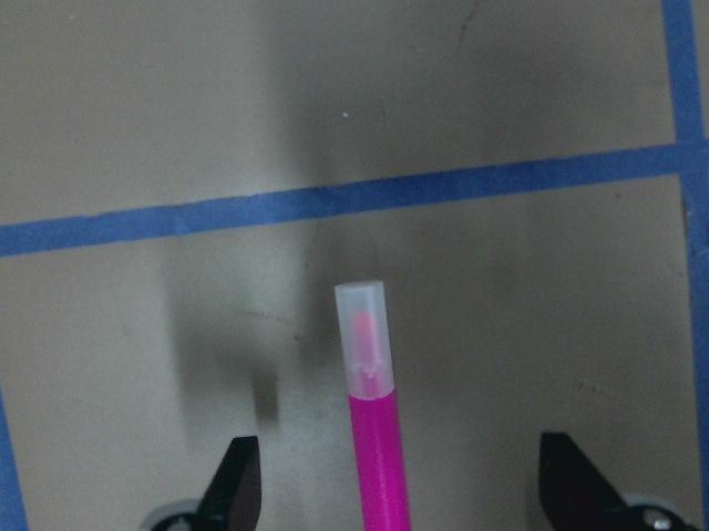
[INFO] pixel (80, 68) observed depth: 159 millimeters
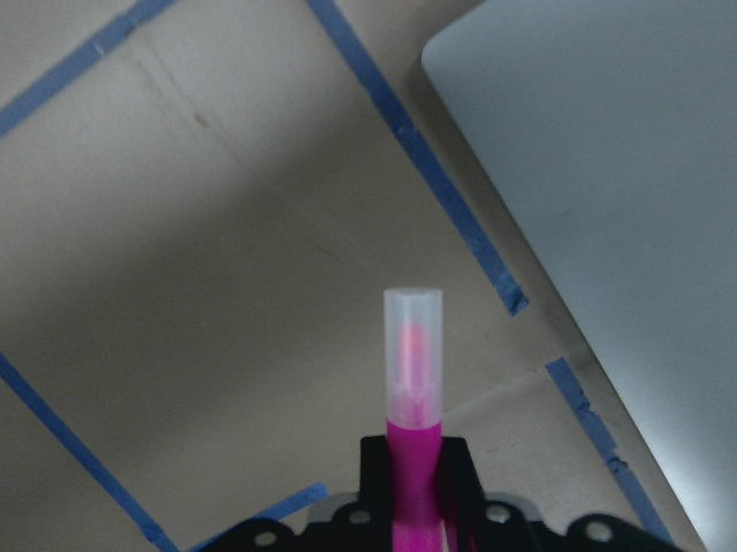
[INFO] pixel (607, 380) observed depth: 262 millimeters
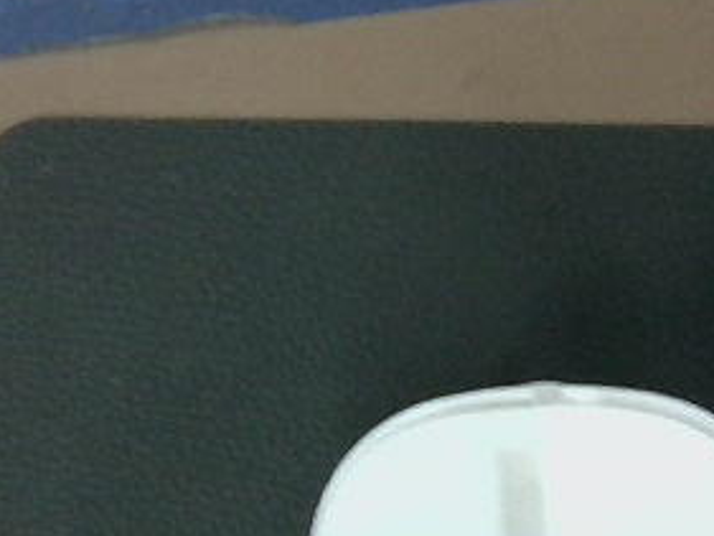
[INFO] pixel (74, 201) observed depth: 172 millimeters
